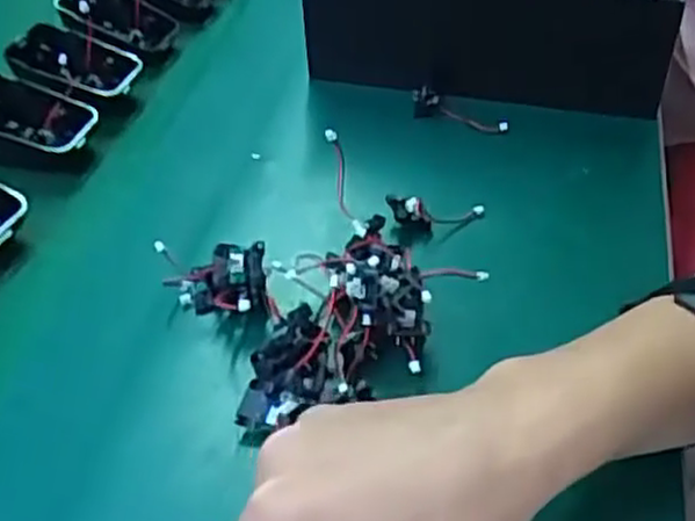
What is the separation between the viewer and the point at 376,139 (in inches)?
20.07

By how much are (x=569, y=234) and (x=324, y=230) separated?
0.448 ft

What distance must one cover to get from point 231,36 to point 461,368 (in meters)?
0.317

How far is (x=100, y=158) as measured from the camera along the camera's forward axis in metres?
0.527

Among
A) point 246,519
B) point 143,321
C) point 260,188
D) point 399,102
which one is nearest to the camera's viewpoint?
point 246,519

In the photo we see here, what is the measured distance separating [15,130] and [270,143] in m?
0.145

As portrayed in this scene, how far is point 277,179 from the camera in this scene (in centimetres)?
49.0

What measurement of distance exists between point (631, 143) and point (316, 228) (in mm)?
206

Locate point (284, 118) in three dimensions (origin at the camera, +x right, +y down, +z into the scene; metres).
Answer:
(-0.035, -0.087, 0.516)

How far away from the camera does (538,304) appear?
0.422 metres

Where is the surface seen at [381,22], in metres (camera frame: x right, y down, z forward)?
(0.023, -0.149, 0.518)

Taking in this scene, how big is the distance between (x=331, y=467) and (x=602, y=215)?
0.262 m

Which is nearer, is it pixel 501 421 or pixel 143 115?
pixel 501 421

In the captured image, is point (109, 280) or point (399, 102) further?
point (399, 102)

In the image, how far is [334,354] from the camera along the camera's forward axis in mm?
376

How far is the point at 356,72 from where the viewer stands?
1.825ft

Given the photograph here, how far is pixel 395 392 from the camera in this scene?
37.4cm

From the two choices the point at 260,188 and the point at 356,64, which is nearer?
the point at 260,188

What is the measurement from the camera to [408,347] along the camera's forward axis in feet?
1.246

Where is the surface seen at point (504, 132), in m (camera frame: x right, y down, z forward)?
(0.098, -0.079, 0.502)

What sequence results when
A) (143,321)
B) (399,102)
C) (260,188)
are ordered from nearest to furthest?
(143,321) < (260,188) < (399,102)

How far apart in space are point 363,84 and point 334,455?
340 millimetres

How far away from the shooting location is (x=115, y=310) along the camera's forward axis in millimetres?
442
